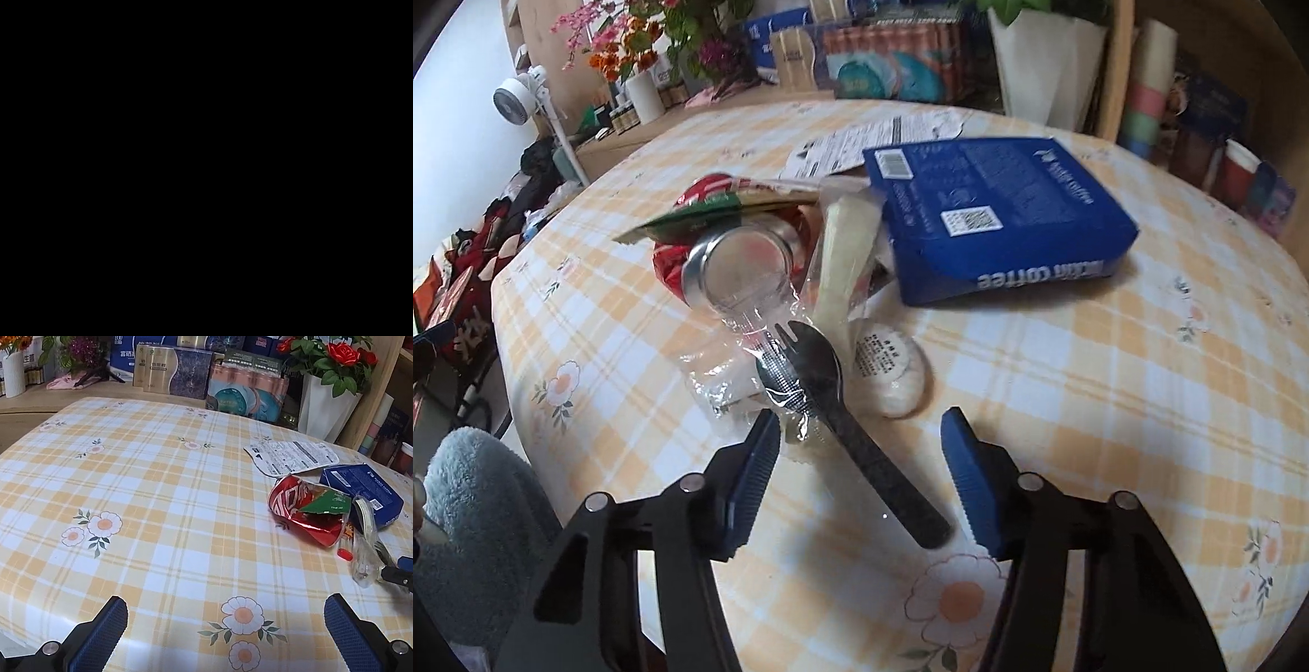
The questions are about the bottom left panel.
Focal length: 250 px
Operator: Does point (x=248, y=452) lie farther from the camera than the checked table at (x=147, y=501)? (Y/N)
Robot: Y
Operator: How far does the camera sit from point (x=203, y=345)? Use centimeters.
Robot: Approximately 67.4 cm
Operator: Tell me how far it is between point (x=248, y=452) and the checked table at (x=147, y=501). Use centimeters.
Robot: Approximately 22.0 cm
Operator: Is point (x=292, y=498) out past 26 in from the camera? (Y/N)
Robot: N
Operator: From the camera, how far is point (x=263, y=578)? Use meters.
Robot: Approximately 0.234 m
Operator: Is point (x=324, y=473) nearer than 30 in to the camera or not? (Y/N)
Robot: Y
